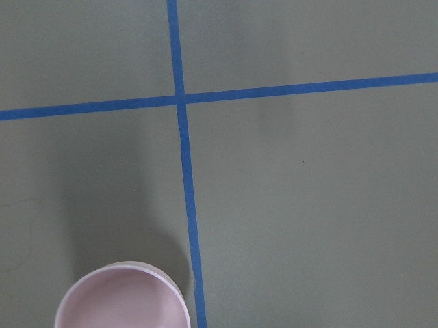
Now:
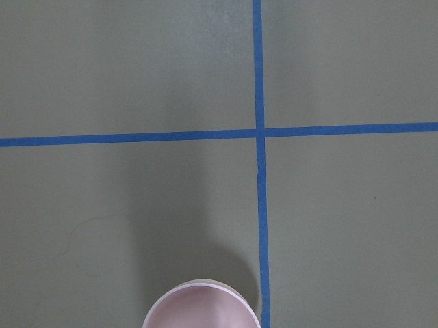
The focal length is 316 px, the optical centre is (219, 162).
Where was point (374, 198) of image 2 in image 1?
[304, 162]
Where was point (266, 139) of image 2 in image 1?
[187, 105]
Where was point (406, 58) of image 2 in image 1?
[329, 12]
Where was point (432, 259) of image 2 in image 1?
[364, 220]
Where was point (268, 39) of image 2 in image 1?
out of view
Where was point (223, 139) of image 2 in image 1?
[140, 108]
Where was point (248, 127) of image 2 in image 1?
[167, 93]
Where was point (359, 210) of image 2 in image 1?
[289, 175]
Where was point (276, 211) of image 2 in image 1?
[203, 183]
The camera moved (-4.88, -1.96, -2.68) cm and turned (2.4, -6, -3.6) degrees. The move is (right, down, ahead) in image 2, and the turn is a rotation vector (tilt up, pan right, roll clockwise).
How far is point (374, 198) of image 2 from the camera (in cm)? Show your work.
Match in image 1: (304, 162)
Lens distortion: small
Without the rotation = (304, 162) rotated by (-2.4, 6, 3.6) degrees = (340, 182)
Shift in x = 340 - 374 = -34 px
Pixels from centre = 340 - 219 = 121 px
Depth = (focal length · move right - pixels from centre · move ahead) / shift = (316 · (-4.88) - 121 · (-2.68)) / (-34) = (-1542.08 - (-324.28)) / (-34) = -1217.8 / (-34) = 35.8 cm
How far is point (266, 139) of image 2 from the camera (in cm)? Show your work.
Match in image 1: (187, 105)
Lens distortion: small
Without the rotation = (187, 105) rotated by (-2.4, 6, 3.6) degrees = (223, 118)
Shift in x = 223 - 266 = -43 px
Pixels from centre = 223 - 219 = 4 px
Depth = (focal length · move right - pixels from centre · move ahead) / shift = (316 · (-4.88) - 4 · (-2.68)) / (-43) = (-1542.08 - (-10.72)) / (-43) = -1531.36 / (-43) = 35.6 cm
